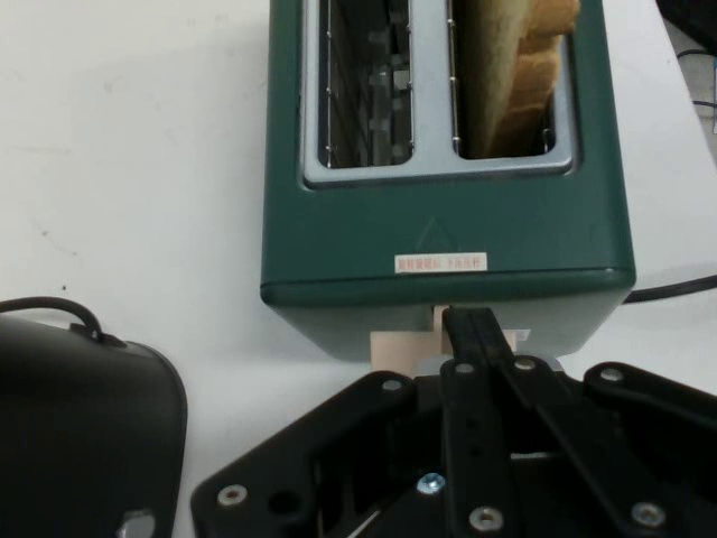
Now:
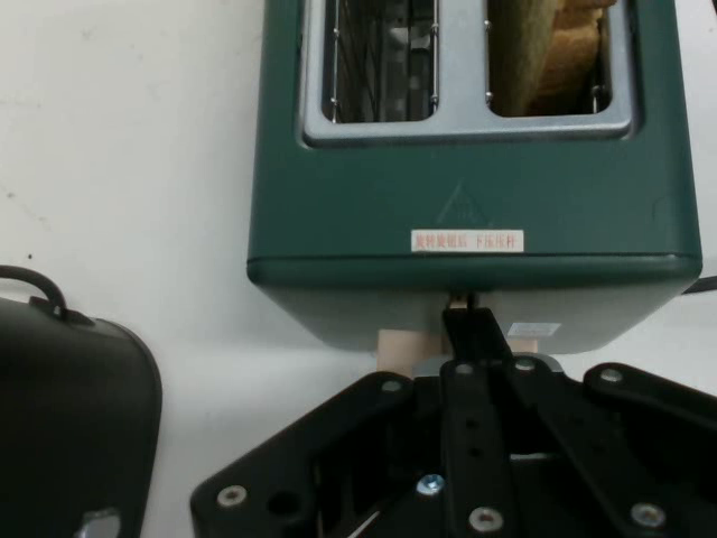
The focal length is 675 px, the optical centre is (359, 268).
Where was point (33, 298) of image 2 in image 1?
[72, 325]
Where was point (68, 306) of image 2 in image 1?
[104, 330]
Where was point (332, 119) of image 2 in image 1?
[327, 164]
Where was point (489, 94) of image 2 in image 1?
[456, 139]
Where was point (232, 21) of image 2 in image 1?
[239, 69]
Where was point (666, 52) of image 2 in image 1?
[601, 100]
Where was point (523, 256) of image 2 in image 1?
[487, 274]
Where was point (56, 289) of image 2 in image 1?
[92, 316]
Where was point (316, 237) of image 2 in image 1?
[316, 264]
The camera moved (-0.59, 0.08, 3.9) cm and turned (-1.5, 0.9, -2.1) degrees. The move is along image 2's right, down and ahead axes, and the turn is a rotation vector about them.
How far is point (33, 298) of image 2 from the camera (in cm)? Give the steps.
Match in image 1: (72, 325)
Lens distortion: small
Corrected for the turn = (72, 325) rotated by (1.5, -0.9, 2.1) degrees = (58, 297)
Disparity in x = 58 - 33 = 25 px
Pixels from centre = 58 - 359 = -301 px
Depth = (focal length * move right - pixels from centre * move ahead) / disparity = (675 * (-0.59) - (-301) * 3.9) / 25 = (-398.25 - (-1173.9)) / 25 = 775.65 / 25 = 31.0 cm
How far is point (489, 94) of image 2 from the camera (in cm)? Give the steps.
Match in image 1: (456, 139)
Lens distortion: small
Corrected for the turn = (456, 139) rotated by (1.5, -0.9, 2.1) degrees = (451, 124)
Disparity in x = 451 - 489 = -38 px
Pixels from centre = 451 - 359 = 92 px
Depth = (focal length * move right - pixels from centre * move ahead) / disparity = (675 * (-0.59) - 92 * 3.9) / (-38) = (-398.25 - 358.8) / (-38) = -757.05 / (-38) = 19.9 cm
